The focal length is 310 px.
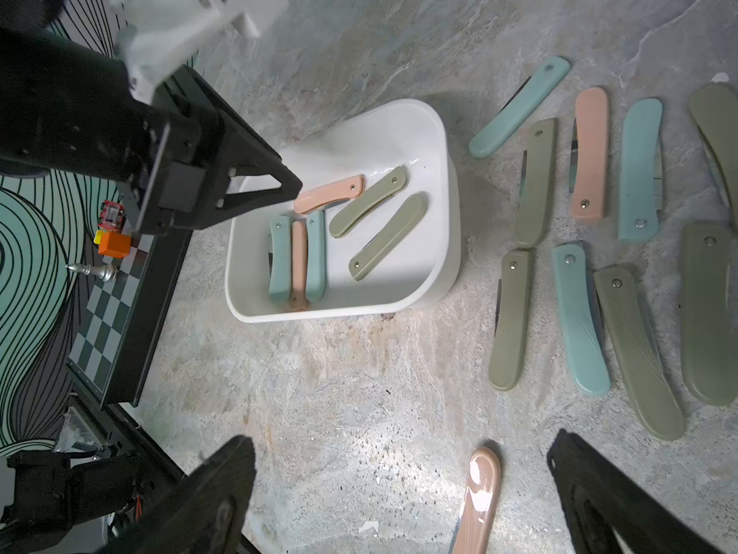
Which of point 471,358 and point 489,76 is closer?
point 471,358

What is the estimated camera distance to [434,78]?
0.303 meters

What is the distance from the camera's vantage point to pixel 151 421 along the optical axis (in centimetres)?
46.9

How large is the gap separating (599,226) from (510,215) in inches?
2.43

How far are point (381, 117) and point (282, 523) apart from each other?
1.202 ft

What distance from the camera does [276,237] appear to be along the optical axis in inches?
14.47

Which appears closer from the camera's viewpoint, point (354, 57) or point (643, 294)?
point (643, 294)

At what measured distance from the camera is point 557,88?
238 millimetres

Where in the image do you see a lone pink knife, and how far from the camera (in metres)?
[479, 493], 0.218 metres

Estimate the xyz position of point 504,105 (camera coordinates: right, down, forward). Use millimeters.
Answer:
(117, -137, 257)

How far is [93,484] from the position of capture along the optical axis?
40.4cm

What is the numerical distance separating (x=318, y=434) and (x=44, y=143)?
27.0 centimetres

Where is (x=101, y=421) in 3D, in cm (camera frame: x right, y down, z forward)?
(-42.8, 21.7, 54.4)

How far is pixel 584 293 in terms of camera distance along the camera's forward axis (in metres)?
0.201

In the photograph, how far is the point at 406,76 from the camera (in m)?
0.323

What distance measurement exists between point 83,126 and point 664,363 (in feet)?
1.091

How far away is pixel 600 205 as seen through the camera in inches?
7.98

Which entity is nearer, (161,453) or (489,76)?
(489,76)
